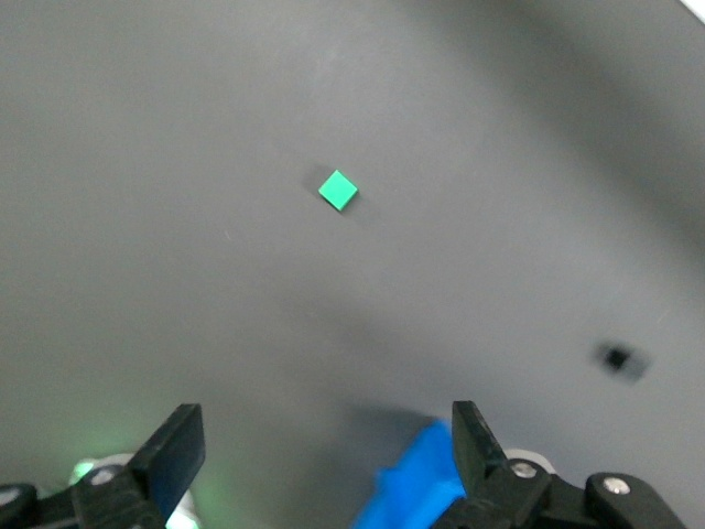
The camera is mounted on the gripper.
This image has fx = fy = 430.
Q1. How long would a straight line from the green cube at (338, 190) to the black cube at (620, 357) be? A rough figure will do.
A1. 47 centimetres

